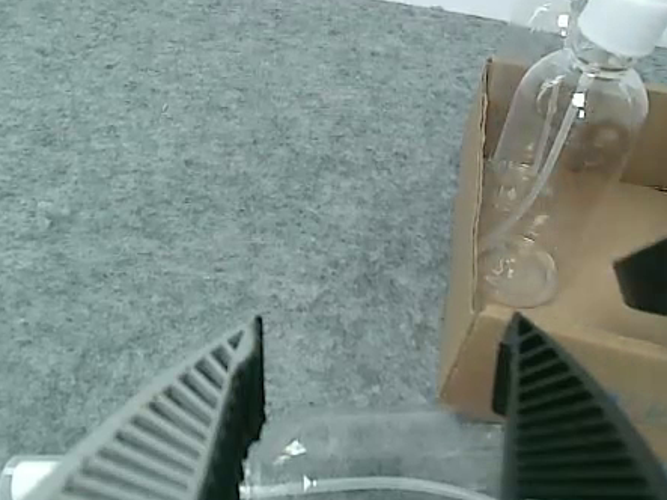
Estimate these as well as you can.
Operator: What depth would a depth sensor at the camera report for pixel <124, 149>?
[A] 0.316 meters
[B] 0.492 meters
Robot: [A] 0.316 meters
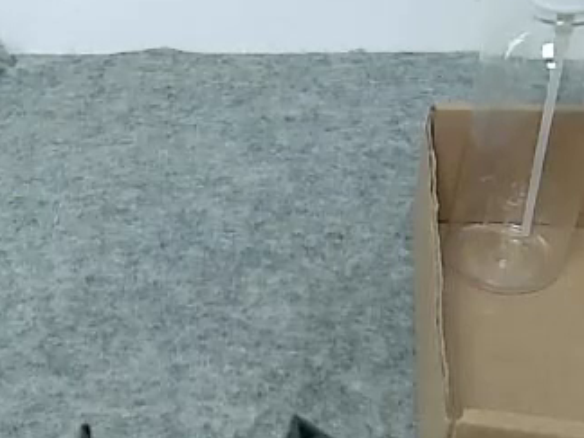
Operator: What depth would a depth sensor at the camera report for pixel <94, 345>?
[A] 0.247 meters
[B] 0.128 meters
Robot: [A] 0.247 meters
